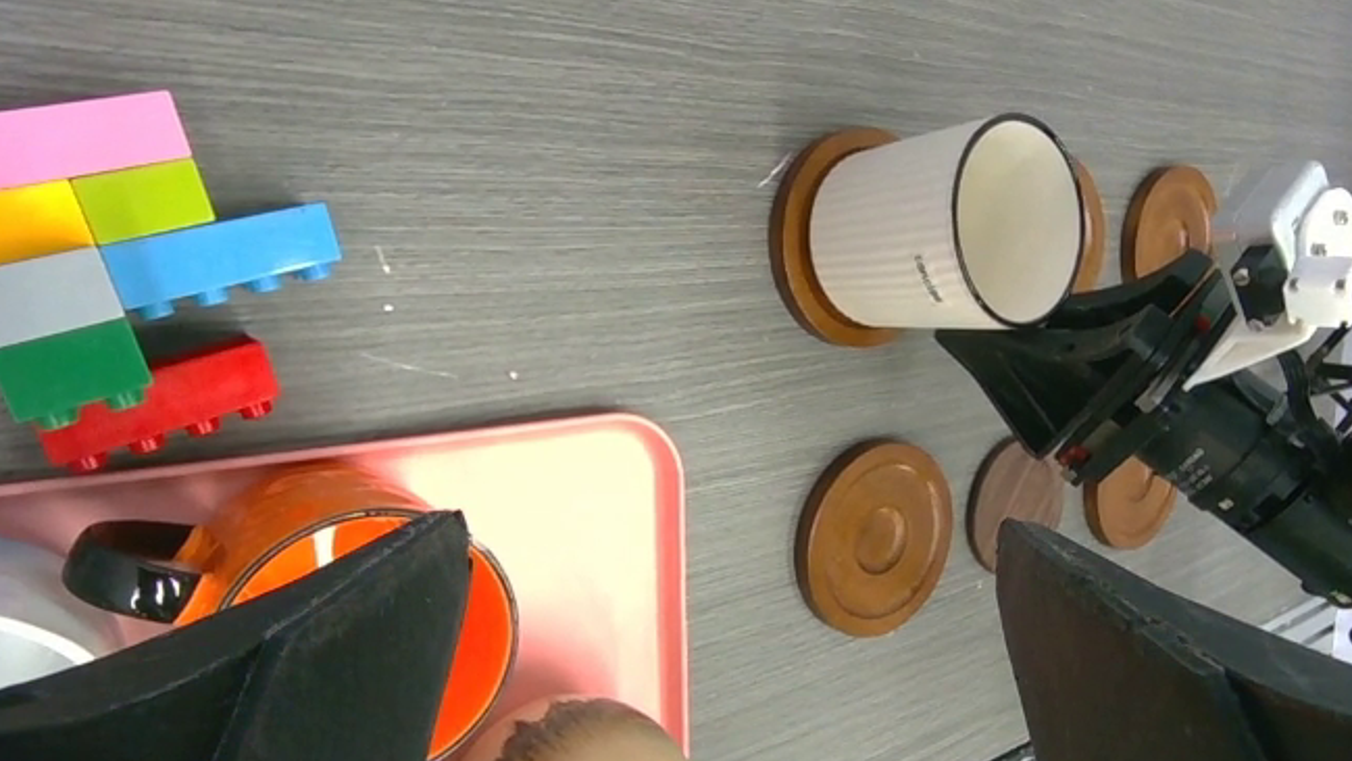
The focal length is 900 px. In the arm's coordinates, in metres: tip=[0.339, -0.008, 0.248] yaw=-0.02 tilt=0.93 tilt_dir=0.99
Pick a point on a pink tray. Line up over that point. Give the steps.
Pink tray: at (563, 486)
Going straight down, the gripper lands at: (373, 403)
Offset right in the picture ≈ 0.076 m
Offset up in the picture ≈ -0.040 m
Picture right, in the arm's axes = (cos(yaw), sin(yaw)) = (cos(-0.02), sin(-0.02)) = (1.000, -0.020)
Picture up, in the arm's axes = (-sin(yaw), cos(yaw)) = (0.020, 1.000)
Move = offset right × picture right + offset up × picture up = 0.076 × (1.000, -0.020) + (-0.040) × (0.020, 1.000) = (0.075, -0.042) m
Goal = tip + move = (0.339, -0.008) + (0.075, -0.042) = (0.414, -0.050) m
Distance to move = √(0.075² + (-0.042)²) = 0.086 m
Lined up already (within 0.02 m)? 0.086 ≥ 0.02, so no
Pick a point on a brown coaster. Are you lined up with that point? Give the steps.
Brown coaster: at (875, 522)
Going straight down, the gripper lands at: (373, 403)
Offset right in the picture ≈ 0.259 m
Offset up in the picture ≈ -0.081 m
Picture right, in the arm's axes = (cos(yaw), sin(yaw)) = (cos(-0.02), sin(-0.02)) = (1.000, -0.020)
Picture up, in the arm's axes = (-sin(yaw), cos(yaw)) = (0.020, 1.000)
Move = offset right × picture right + offset up × picture up = 0.259 × (1.000, -0.020) + (-0.081) × (0.020, 1.000) = (0.257, -0.086) m
Goal = tip + move = (0.339, -0.008) + (0.257, -0.086) = (0.596, -0.094) m
Distance to move = √(0.257² + (-0.086)²) = 0.271 m
Lined up (within 0.02 m)? 0.271 ≥ 0.02, so no
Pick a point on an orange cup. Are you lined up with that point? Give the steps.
Orange cup: at (151, 570)
Going straight down, the gripper lands at: (373, 403)
Offset right in the picture ≈ -0.076 m
Offset up in the picture ≈ -0.033 m
Picture right, in the arm's axes = (cos(yaw), sin(yaw)) = (cos(-0.02), sin(-0.02)) = (1.000, -0.020)
Picture up, in the arm's axes = (-sin(yaw), cos(yaw)) = (0.020, 1.000)
Move = offset right × picture right + offset up × picture up = -0.076 × (1.000, -0.020) + (-0.033) × (0.020, 1.000) = (-0.077, -0.031) m
Goal = tip + move = (0.339, -0.008) + (-0.077, -0.031) = (0.262, -0.039) m
Distance to move = √((-0.077)² + (-0.031)²) = 0.083 m
Lined up (within 0.02 m)? 0.083 ≥ 0.02, so no
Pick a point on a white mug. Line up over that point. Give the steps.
White mug: at (948, 226)
Going straight down, the gripper lands at: (373, 403)
Offset right in the picture ≈ 0.190 m
Offset up in the picture ≈ 0.068 m
Picture right, in the arm's axes = (cos(yaw), sin(yaw)) = (cos(-0.02), sin(-0.02)) = (1.000, -0.020)
Picture up, in the arm's axes = (-sin(yaw), cos(yaw)) = (0.020, 1.000)
Move = offset right × picture right + offset up × picture up = 0.190 × (1.000, -0.020) + 0.068 × (0.020, 1.000) = (0.191, 0.064) m
Goal = tip + move = (0.339, -0.008) + (0.191, 0.064) = (0.530, 0.056) m
Distance to move = √(0.191² + 0.064²) = 0.201 m
Lined up already (within 0.02 m)? 0.201 ≥ 0.02, so no
